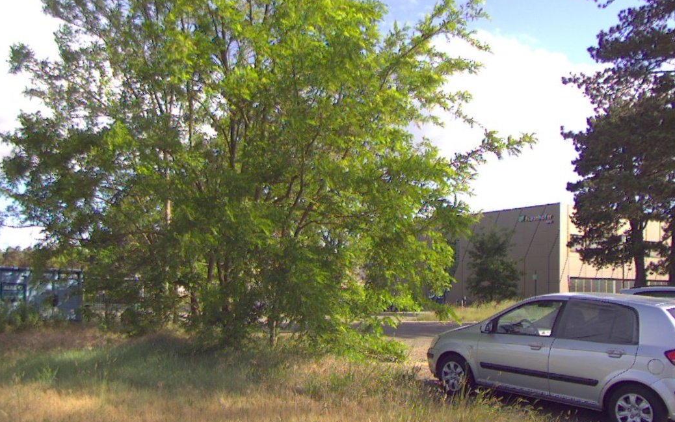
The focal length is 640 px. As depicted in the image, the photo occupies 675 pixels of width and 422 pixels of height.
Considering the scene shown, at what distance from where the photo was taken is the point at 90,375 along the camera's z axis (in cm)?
829

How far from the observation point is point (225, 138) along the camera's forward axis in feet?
42.9

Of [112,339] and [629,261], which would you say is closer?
[112,339]

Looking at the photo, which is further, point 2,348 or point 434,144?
point 434,144

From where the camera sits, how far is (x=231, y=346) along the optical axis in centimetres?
973

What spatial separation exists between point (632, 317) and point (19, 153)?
11.6m

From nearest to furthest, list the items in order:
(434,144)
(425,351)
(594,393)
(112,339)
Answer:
(594,393)
(425,351)
(112,339)
(434,144)

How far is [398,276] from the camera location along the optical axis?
9.80 m

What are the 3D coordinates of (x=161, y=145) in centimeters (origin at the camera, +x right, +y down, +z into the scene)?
(-293, -105, 1052)

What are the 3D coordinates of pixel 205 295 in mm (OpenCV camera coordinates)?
(-2188, 1328, 10326)

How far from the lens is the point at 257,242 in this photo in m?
8.86

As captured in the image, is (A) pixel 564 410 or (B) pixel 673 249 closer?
(A) pixel 564 410

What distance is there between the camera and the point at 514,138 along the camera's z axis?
1145 cm

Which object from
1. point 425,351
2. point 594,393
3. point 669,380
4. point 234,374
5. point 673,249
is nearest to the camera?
point 669,380

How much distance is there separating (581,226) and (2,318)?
50.4 meters

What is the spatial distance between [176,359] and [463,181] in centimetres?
678

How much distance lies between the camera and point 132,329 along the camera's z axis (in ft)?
40.4

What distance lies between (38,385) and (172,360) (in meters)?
2.08

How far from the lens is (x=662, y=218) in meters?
48.4

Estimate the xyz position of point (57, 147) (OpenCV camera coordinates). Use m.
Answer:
(-4.87, -1.07, 10.84)

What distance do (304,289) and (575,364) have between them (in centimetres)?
342

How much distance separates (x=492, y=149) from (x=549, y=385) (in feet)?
15.3

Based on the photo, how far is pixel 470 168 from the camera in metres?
14.1
